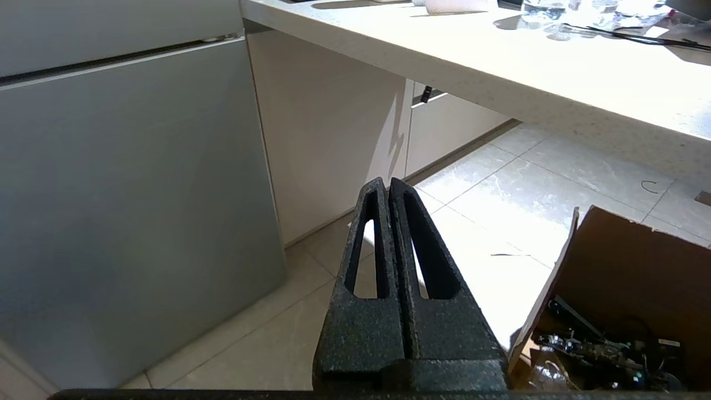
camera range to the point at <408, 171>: 172 centimeters
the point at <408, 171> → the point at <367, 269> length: 64 centimeters
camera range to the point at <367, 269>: 124 centimeters
